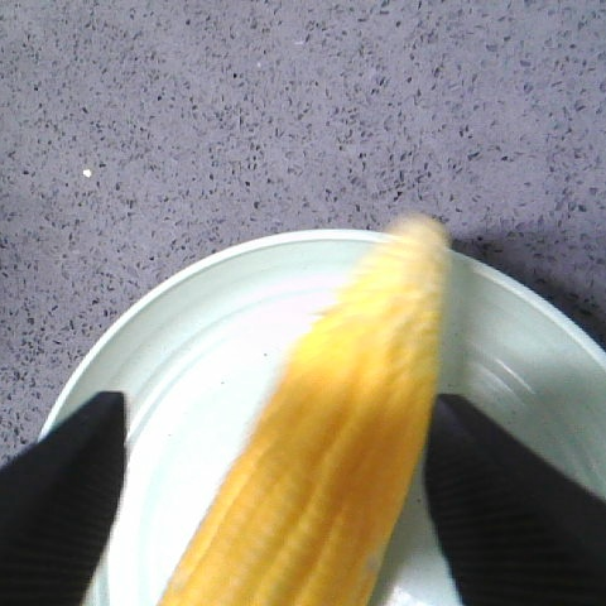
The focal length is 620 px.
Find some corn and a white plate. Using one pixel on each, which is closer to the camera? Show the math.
Corn: at (294, 533), depth ≈ 14.5 cm
White plate: at (196, 352), depth ≈ 21.3 cm
Comparison: 14.5 < 21.3
Closer: corn
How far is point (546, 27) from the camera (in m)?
0.213
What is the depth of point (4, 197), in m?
0.283
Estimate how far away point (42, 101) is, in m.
0.290
